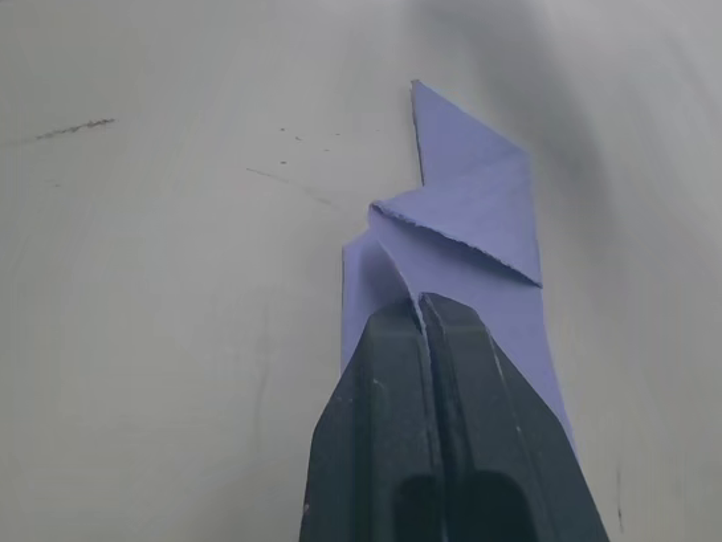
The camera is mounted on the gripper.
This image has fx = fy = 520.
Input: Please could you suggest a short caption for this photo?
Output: Gripper pinching folded lavender paper
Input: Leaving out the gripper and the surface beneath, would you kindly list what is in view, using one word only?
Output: Paper
Input: Depth estimate for the spot at (293, 329), please. Round it.
Output: The depth is 10 cm.
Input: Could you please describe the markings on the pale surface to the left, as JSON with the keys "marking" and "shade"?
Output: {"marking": "scuffs and small specks", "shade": "dark"}
Input: Checking: how far is the lavender paper at pixel (474, 215) from my camera right now? Round it.
Output: The lavender paper at pixel (474, 215) sits about 13 cm away.
Input: Work out which of the spot at (198, 292) and the spot at (423, 419) is closer to the camera.
Output: It's the spot at (423, 419).
